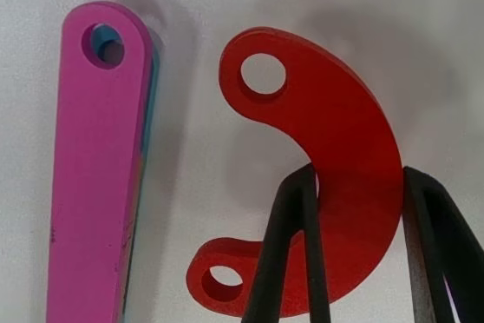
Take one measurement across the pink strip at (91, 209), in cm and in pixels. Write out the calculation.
Real span ≈ 2.1 cm
Edges: (52, 207), (134, 213)
Span in pixels = √((134 − 52)² + (213 − 207)²) = 82 px
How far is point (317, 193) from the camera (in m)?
0.124
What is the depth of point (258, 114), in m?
0.117
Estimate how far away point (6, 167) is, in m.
0.151
